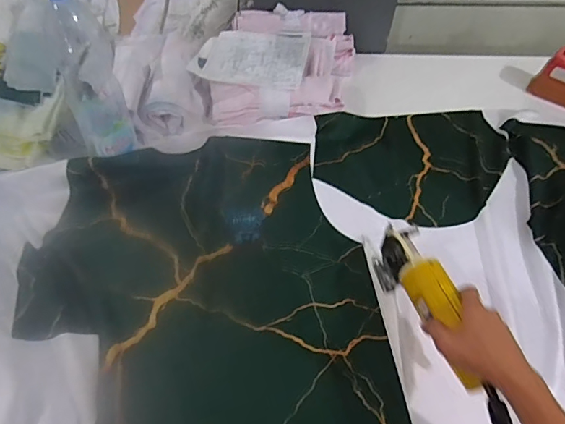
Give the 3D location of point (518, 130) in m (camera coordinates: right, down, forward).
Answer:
(0.484, -0.167, 0.919)

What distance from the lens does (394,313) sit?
67.2 centimetres

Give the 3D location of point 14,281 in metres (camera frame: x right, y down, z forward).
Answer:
(-0.380, 0.098, 0.646)

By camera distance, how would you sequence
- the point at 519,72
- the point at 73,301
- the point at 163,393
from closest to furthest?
the point at 163,393 → the point at 73,301 → the point at 519,72

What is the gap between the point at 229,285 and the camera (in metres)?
0.712

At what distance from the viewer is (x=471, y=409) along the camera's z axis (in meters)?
0.599

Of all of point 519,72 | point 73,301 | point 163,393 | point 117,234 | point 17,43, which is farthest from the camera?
point 519,72

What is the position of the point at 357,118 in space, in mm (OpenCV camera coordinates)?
(157, -196, 944)

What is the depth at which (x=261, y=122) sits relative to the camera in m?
0.918

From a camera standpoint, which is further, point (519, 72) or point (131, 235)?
point (519, 72)

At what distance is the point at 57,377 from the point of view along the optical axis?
586 millimetres

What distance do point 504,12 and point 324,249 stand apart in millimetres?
924

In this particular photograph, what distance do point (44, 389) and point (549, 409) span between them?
1.889ft

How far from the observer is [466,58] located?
43.68 inches

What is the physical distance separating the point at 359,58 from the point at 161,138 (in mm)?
525

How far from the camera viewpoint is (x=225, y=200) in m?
0.803

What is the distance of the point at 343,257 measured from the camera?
2.414 ft

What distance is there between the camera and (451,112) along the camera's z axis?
3.219 feet

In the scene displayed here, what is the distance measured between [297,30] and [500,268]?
655 mm

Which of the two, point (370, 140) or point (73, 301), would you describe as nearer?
point (73, 301)

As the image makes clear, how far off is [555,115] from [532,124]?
0.064 meters

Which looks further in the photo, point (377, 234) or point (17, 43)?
point (17, 43)

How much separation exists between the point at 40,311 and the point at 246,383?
30.0 cm
